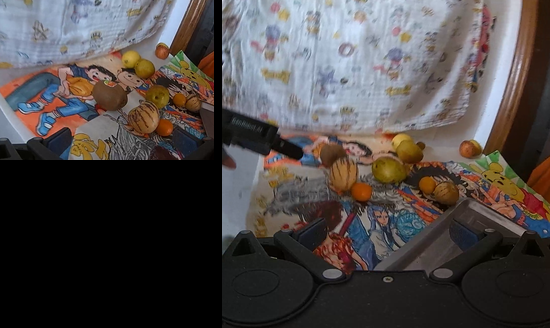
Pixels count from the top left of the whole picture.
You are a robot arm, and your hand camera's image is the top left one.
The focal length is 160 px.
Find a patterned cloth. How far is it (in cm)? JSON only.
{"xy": [56, 1], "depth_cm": 19.8}
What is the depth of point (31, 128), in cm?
18.7
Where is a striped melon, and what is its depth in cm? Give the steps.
Pixel: (143, 117)
Edge pixels: (133, 129), (156, 106)
Apparent size = √((156 − 133)² + (129 − 106)²) = 33 px
Physical size ≈ 5.2 cm
Depth = focal length × physical size / apparent size = 160 × 5.2 / 33 = 25.2 cm
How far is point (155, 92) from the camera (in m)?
0.311
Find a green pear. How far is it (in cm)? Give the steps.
Pixel: (158, 95)
Edge pixels: (148, 89), (168, 102)
Apparent size = √((168 − 148)² + (102 − 89)²) = 24 px
Physical size ≈ 4.9 cm
Depth = focal length × physical size / apparent size = 160 × 4.9 / 24 = 32.7 cm
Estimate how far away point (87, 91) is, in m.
0.303
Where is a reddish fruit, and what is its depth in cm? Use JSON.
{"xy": [162, 50], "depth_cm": 66.2}
